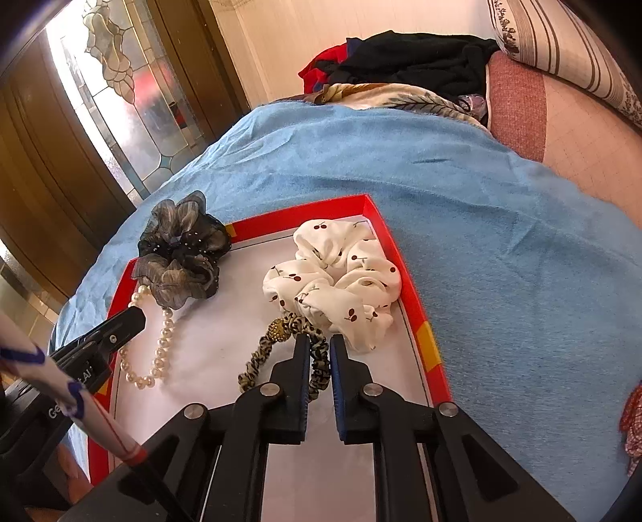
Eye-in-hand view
If you guide a person sharing the camera's view toward the blue cloth located at column 527, row 272 by clock directions, with 12 straight ahead, is it closer to 9 o'clock or 3 o'clock?
Answer:
3 o'clock.
If a curtain were drawn across the photo starting from the left edge, would the blue cloth located at column 527, row 272 be hidden before the centre is?
Answer:
No.
